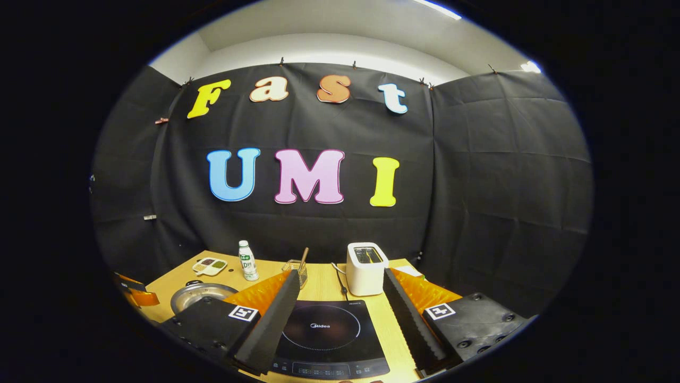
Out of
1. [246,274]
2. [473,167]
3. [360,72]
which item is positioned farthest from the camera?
[360,72]

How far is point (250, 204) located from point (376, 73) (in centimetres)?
132.1

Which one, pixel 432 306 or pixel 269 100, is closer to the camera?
pixel 432 306

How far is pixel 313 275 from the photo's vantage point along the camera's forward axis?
0.685 metres

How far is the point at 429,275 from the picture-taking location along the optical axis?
955 millimetres

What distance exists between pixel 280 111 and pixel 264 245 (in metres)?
0.871

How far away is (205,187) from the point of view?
751 millimetres

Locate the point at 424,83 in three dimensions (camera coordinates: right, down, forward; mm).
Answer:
(702, -1093, 1017)

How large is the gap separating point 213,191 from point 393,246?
1148 millimetres

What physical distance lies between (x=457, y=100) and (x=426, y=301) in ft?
4.445

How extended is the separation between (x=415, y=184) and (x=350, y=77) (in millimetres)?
924

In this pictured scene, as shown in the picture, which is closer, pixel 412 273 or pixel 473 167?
pixel 412 273

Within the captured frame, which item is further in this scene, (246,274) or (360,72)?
(360,72)

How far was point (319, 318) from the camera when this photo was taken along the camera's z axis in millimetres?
357

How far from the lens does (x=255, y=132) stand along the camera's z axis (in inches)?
31.42

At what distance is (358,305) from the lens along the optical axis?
0.420 m

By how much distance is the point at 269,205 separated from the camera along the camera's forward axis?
2.812 ft

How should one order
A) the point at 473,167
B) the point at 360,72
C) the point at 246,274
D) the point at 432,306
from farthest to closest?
the point at 360,72 → the point at 473,167 → the point at 246,274 → the point at 432,306

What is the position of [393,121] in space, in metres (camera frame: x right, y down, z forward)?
(0.328, -0.539, 0.958)

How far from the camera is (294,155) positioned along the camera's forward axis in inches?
33.70

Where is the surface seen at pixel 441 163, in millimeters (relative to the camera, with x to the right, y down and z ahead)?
(663, -253, 985)

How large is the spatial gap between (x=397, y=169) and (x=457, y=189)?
40.7cm

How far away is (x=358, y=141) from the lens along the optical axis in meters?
0.919
